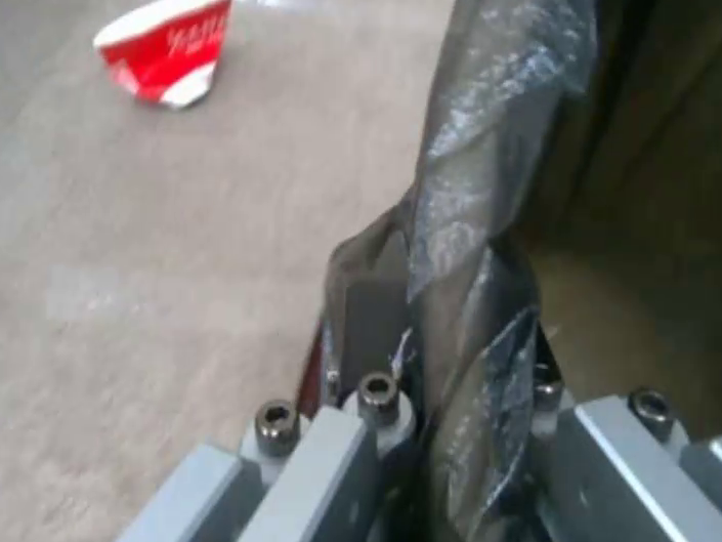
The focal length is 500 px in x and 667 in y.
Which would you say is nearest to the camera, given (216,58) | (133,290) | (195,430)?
(195,430)

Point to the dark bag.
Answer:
[483, 201]

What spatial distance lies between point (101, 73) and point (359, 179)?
1.107ft

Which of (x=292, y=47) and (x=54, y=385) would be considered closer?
(x=54, y=385)

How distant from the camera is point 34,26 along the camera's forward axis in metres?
0.641

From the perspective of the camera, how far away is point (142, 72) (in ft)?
1.814

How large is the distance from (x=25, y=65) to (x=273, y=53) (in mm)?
300

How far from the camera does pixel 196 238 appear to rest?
494mm

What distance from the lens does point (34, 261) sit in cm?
46.6

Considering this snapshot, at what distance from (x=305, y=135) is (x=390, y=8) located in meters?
0.240

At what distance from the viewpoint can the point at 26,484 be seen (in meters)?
0.368

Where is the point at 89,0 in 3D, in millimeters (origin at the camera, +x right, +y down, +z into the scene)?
(-371, -277, 679)

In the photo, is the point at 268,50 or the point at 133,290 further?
the point at 268,50

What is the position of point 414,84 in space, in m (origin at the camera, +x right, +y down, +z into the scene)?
(0.068, -0.177, 0.635)

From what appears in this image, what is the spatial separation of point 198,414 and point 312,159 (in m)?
0.248

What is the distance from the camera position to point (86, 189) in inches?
20.27

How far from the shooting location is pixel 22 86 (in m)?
0.583

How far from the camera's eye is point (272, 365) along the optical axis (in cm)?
43.3
